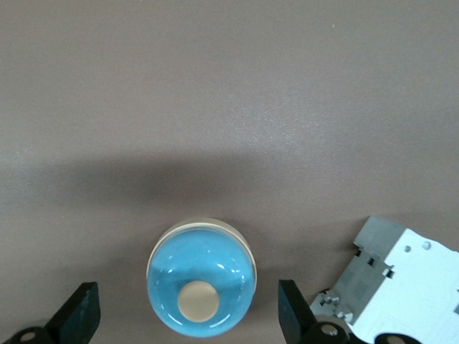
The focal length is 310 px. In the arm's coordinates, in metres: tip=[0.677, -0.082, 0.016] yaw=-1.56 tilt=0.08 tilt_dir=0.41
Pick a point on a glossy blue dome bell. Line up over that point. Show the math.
Glossy blue dome bell: pixel (201, 291)
Going straight down, the gripper lands at: (188, 286)
Offset right in the picture ≈ 0.008 m
Offset up in the picture ≈ 0.006 m
Picture right, in the arm's axes = (cos(yaw), sin(yaw)) = (cos(-1.56), sin(-1.56)) = (0.011, -1.000)
Picture up, in the arm's axes = (-sin(yaw), cos(yaw)) = (1.000, 0.011)
Move = offset right * picture right + offset up * picture up = 0.008 * (0.011, -1.000) + 0.006 * (1.000, 0.011) = (0.006, -0.008) m
New position = tip + move = (0.677, -0.082) + (0.006, -0.008) = (0.683, -0.090) m
Length of the move = sqrt(0.006^2 + (-0.008)^2) = 0.010 m
Lined up before moving (within 0.02 m)? 0.010 < 0.02, so yes
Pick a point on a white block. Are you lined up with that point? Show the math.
White block: pixel (400, 273)
Going straight down, the gripper lands at: (188, 286)
Offset right in the picture ≈ 0.106 m
Offset up in the picture ≈ 0.012 m
Picture right, in the arm's axes = (cos(yaw), sin(yaw)) = (cos(-1.56), sin(-1.56)) = (0.011, -1.000)
Picture up, in the arm's axes = (-sin(yaw), cos(yaw)) = (1.000, 0.011)
Move = offset right * picture right + offset up * picture up = 0.106 * (0.011, -1.000) + 0.012 * (1.000, 0.011) = (0.013, -0.106) m
New position = tip + move = (0.677, -0.082) + (0.013, -0.106) = (0.690, -0.188) m
Length of the move = sqrt(0.013^2 + (-0.106)^2) = 0.107 m
Lined up (within 0.02 m)? 0.107 >= 0.02, so no
